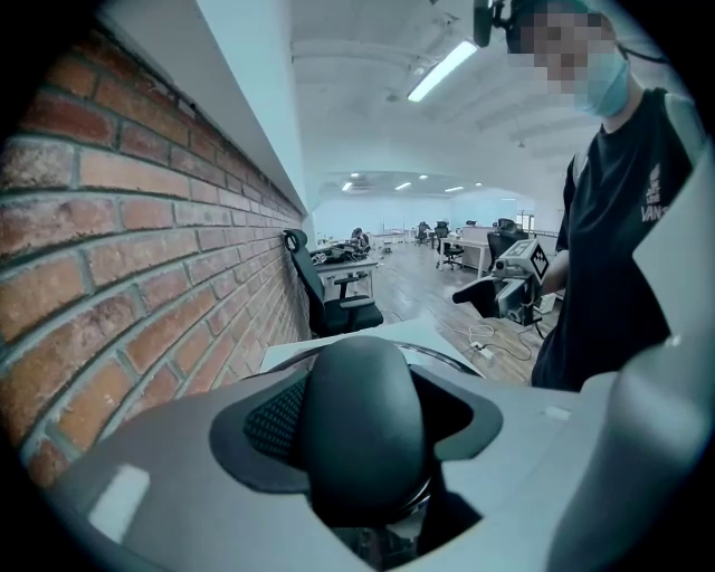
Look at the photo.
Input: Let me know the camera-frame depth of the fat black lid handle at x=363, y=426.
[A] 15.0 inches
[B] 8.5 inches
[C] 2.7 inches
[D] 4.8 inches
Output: C
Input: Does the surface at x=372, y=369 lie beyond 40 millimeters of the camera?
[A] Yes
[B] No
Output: A
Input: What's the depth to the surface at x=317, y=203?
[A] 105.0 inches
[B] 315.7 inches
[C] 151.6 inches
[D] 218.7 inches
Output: A
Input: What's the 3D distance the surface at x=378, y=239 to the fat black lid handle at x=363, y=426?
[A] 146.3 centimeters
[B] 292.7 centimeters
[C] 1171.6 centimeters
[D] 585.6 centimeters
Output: D
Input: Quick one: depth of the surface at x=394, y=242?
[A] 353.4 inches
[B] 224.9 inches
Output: B
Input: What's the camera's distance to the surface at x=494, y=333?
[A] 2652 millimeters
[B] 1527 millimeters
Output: B
